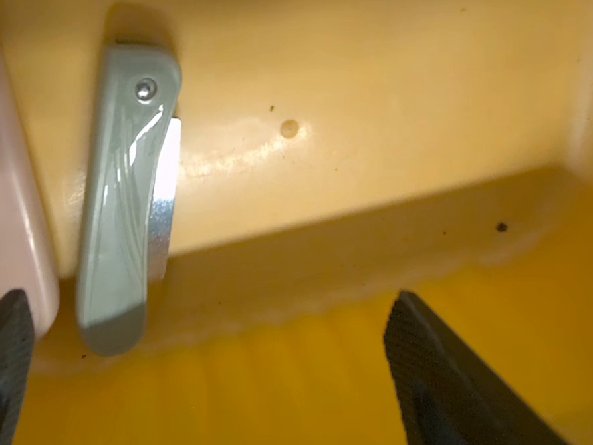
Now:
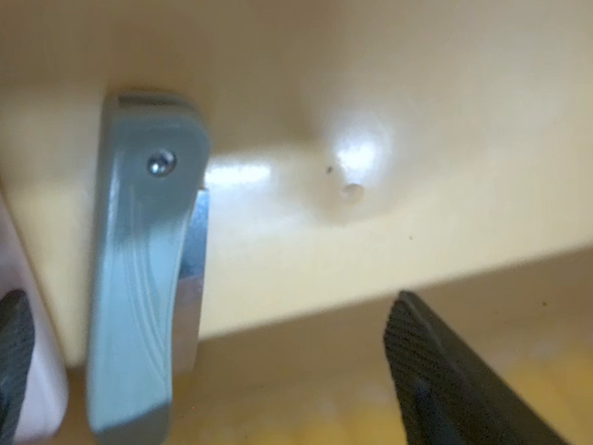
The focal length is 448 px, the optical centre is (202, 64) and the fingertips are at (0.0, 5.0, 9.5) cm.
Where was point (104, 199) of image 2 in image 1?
[100, 120]
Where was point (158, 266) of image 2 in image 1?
[139, 176]
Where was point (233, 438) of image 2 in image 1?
[195, 342]
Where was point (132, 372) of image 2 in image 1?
[115, 273]
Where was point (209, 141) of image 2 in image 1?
[181, 76]
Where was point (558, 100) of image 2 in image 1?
[438, 61]
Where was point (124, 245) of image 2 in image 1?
[115, 160]
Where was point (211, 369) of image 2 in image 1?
[179, 281]
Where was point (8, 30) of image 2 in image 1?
out of view
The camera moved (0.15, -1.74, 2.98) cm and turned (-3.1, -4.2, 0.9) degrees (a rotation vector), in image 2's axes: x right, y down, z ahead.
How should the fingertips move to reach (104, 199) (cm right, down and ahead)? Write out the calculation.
Match in image 1: (100, 120)
Lens distortion: small
Corrected for the turn = (100, 120) rotated by (3.1, 4.2, -0.9) degrees = (135, 96)
Disparity in y = 96 - 199 = -103 px
Pixels from centre = 96 - 64 = 32 px
Depth = (focal length * move down - pixels from centre * move ahead) / disparity = (448 * (-1.74) - 32 * 2.98) / (-103) = (-779.52 - 95.36) / (-103) = -874.88 / (-103) = 8.5 cm
Right of the camera ~ -1.9 cm
Down from the camera ~ 2.4 cm
From the fingertips = (right, down, depth) - fingertips = (-1.9, 2.4, 8.5) - (0.0, 5.0, 9.5) = (-1.9, -2.6, -1.0) cm
Is that point where the fingertips would close? no
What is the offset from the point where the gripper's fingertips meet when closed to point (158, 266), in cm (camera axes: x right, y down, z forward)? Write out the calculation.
Match in image 1: (139, 176)
Lens distortion: small
Corrected for the turn = (139, 176) rotated by (3.1, 4.2, -0.9) degrees = (174, 151)
Disparity in y = 151 - 266 = -115 px
Pixels from centre = 151 - 64 = 87 px
Depth = (focal length * move down - pixels from centre * move ahead) / disparity = (448 * (-1.74) - 87 * 2.98) / (-115) = (-779.52 - 259.26) / (-115) = -1038.78 / (-115) = 9.0 cm
Right of the camera ~ -0.9 cm
Down from the camera ~ 3.8 cm
From the fingertips = (right, down, depth) - fingertips = (-0.9, 3.8, 9.0) - (0.0, 5.0, 9.5) = (-0.9, -1.2, -0.5) cm
Is that point where the fingertips would close? maybe
